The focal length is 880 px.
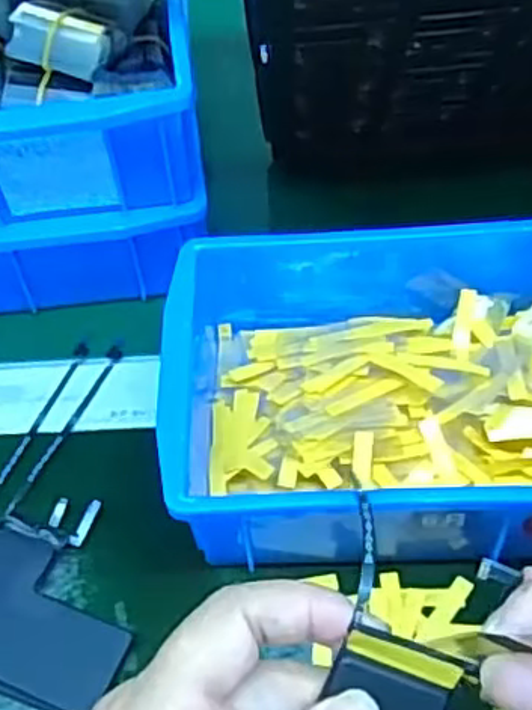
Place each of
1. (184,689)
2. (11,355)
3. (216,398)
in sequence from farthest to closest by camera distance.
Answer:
(11,355)
(216,398)
(184,689)

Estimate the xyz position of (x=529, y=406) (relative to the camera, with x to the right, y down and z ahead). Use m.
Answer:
(0.107, 0.021, 0.362)

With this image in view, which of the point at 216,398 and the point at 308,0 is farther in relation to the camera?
the point at 216,398

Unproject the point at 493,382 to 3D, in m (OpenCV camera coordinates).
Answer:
(0.095, 0.012, 0.375)

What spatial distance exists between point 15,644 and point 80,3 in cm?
28.3

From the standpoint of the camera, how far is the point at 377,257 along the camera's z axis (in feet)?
1.359

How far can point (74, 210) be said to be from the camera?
0.401 m

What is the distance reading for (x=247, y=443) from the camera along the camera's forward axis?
0.369 metres

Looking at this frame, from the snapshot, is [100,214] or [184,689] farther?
[100,214]

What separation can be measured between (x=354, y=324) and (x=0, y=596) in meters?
0.195

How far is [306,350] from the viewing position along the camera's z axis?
392 millimetres

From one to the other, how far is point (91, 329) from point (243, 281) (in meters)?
0.083

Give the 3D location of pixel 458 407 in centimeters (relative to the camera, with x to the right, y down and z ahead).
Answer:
(7.9, 2.2, 36.6)

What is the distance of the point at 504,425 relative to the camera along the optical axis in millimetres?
354

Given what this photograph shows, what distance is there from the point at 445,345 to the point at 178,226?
0.440 feet

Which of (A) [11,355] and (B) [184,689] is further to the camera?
(A) [11,355]

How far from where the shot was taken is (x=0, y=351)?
440 millimetres

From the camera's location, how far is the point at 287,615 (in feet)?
0.715

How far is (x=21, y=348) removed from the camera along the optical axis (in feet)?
1.448

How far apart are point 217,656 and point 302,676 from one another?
29 millimetres

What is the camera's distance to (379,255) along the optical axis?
414mm

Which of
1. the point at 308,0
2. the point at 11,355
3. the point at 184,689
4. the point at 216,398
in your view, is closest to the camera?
the point at 184,689

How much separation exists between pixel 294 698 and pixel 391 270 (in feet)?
0.765
